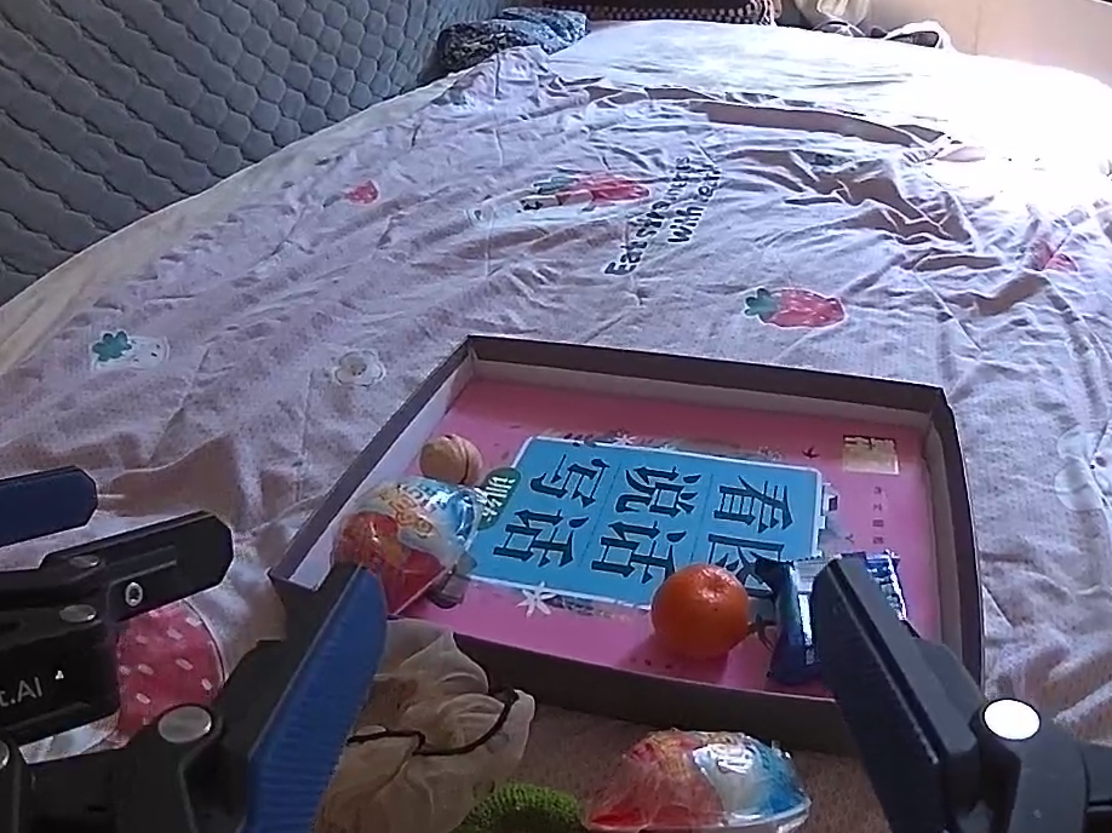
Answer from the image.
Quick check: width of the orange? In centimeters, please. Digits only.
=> 4.0
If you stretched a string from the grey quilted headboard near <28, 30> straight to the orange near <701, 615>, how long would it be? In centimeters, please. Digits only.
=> 86.7
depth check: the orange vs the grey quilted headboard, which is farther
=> grey quilted headboard
